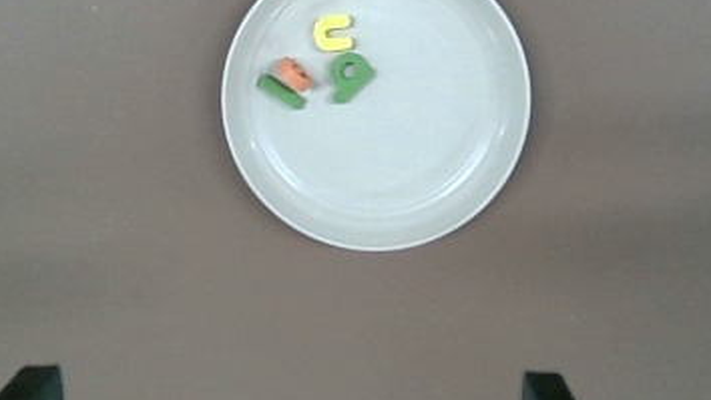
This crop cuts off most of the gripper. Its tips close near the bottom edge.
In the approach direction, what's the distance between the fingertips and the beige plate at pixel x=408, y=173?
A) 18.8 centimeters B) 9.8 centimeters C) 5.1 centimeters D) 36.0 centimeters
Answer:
D) 36.0 centimeters
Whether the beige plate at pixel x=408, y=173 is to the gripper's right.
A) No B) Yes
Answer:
B) Yes
